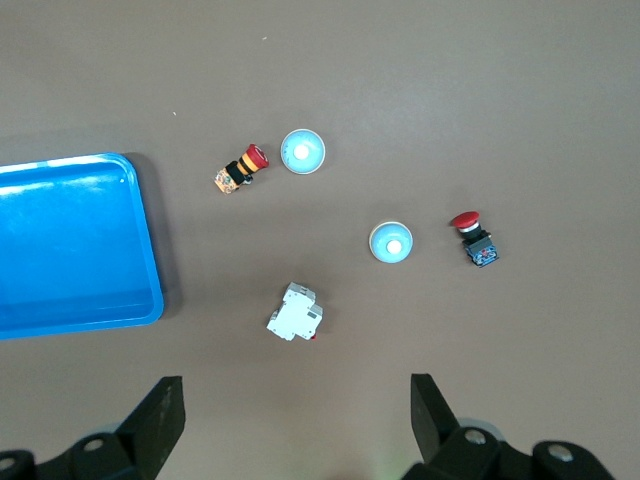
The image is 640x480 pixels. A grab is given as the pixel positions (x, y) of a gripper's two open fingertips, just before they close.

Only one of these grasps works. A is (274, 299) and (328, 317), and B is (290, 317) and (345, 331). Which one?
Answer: A

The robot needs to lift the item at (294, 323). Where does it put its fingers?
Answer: [[269, 305], [325, 316]]

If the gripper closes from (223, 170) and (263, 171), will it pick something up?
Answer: No

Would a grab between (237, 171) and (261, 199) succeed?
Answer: No

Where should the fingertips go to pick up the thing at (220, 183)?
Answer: [[230, 155], [256, 186]]

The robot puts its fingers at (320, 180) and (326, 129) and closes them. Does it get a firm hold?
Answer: No

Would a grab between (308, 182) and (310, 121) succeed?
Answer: Yes

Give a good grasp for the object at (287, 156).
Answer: [[300, 179], [306, 123]]

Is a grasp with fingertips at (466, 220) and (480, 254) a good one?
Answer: No

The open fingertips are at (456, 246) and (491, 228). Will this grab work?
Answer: Yes

